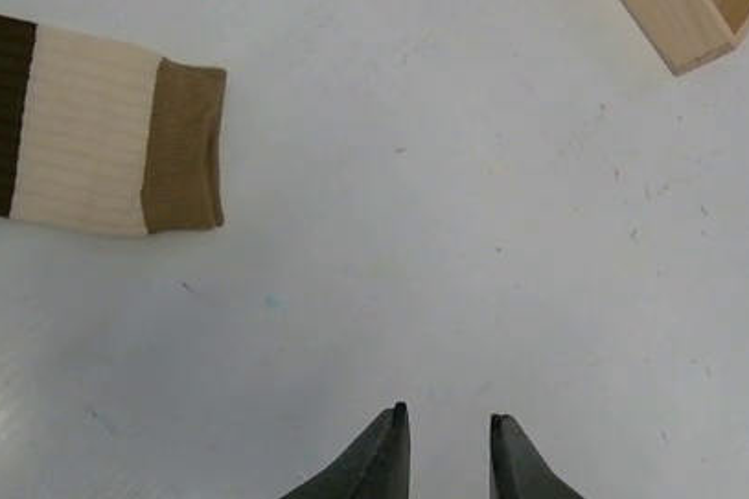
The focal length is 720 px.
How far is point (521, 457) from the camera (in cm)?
11.6
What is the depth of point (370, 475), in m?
0.11
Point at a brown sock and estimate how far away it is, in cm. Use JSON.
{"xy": [24, 120], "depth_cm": 27.5}
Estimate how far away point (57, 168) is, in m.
0.28
